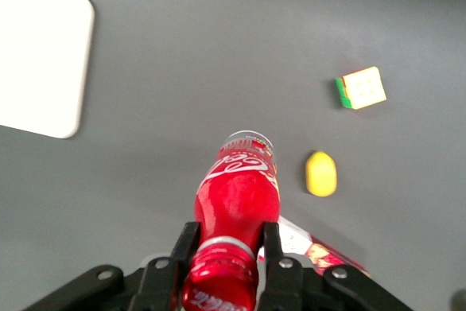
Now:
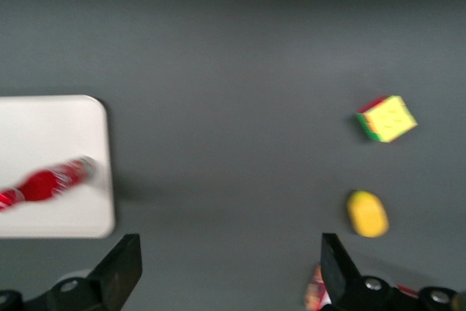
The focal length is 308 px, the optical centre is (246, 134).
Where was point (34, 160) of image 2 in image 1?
[9, 43]
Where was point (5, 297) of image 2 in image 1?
on the gripper
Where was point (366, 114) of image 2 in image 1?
[345, 78]
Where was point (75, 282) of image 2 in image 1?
on the gripper
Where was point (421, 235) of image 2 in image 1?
[364, 208]
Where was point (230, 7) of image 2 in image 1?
out of view
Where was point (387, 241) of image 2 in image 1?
[332, 206]
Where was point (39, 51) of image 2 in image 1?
out of view
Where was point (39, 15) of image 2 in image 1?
out of view
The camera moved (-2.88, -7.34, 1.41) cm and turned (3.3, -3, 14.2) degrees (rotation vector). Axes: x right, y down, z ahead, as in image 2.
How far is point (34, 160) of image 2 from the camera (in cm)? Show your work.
Match in image 1: (9, 43)
Lens distortion: small
Corrected for the turn = (9, 43) rotated by (-3.3, 3, -14.2) degrees = (24, 121)
Parallax in y = 121 - 160 = -39 px
Pixels from centre = 121 - 134 = -13 px
Depth = (focal length · move down - pixels from centre · move ahead) / parallax = (308 · (-7.34) - (-13) · 1.41) / (-39) = (-2260.72 - (-18.33)) / (-39) = -2242.39 / (-39) = 57.5 cm
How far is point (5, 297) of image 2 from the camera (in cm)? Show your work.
Match in image 1: it moves with the camera, so can't triangulate
Estimated depth ≈ 9.1 cm
